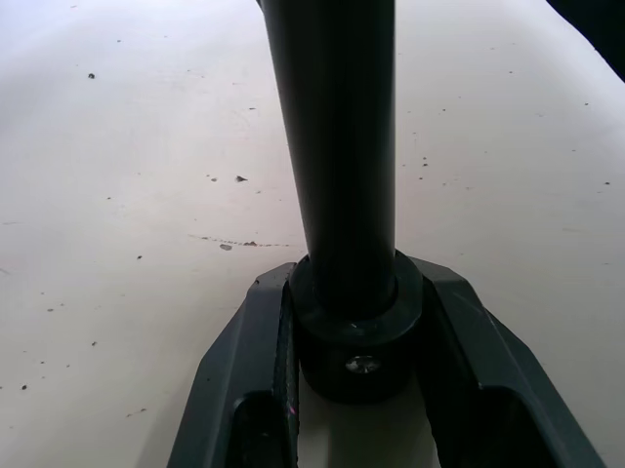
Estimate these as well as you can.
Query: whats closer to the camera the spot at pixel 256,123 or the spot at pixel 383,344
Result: The spot at pixel 383,344.
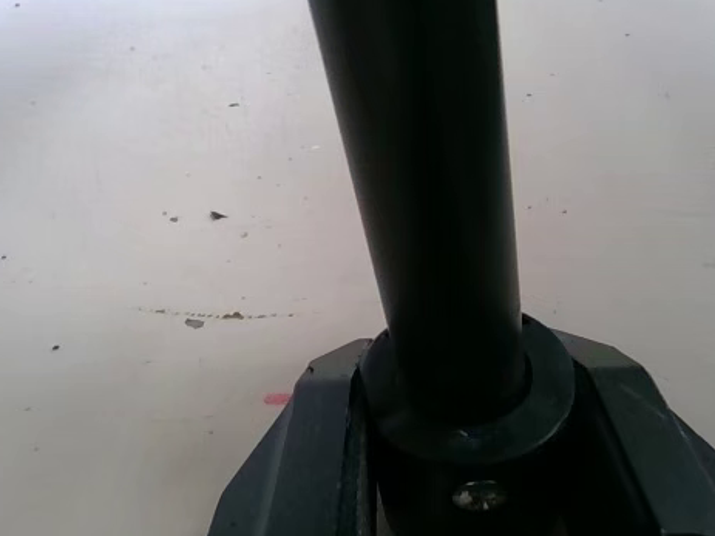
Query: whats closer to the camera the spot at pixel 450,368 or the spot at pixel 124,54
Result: The spot at pixel 450,368.
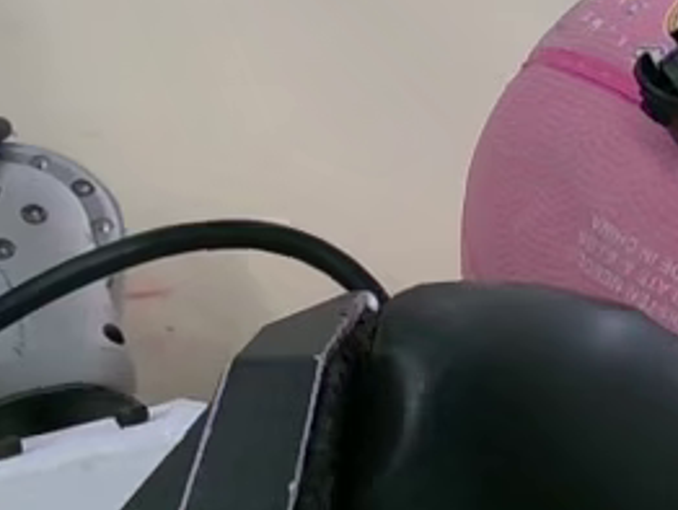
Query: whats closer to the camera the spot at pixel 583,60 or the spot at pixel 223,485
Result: The spot at pixel 223,485.
